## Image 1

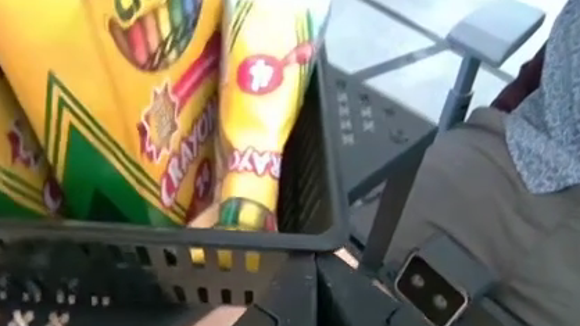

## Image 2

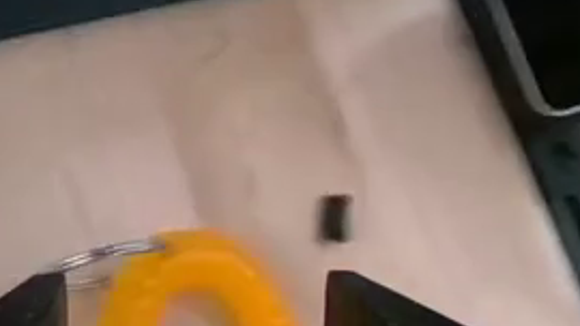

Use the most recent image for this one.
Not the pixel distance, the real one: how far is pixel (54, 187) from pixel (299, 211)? From pixel (54, 187) to pixel (299, 211) it is 2.2 inches.
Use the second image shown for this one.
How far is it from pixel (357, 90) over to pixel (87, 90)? Pixel (87, 90) lies at a distance from pixel (357, 90) of about 2.7 inches.
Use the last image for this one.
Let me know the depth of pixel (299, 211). Looking through the camera, pixel (299, 211) is about 6.1 inches away.
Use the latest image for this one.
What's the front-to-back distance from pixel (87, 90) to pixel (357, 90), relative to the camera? Pixel (357, 90) is farther from the camera than pixel (87, 90) by 1.7 inches.
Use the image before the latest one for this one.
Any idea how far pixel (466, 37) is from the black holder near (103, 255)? Straight-line distance, pixel (466, 37) to the black holder near (103, 255): 29.2 inches.
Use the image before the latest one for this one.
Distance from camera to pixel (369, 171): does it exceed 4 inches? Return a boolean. true
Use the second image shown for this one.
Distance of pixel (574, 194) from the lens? In camera coordinates, pixel (574, 194) has a depth of 8.1 inches.
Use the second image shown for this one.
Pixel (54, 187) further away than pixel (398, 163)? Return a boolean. false
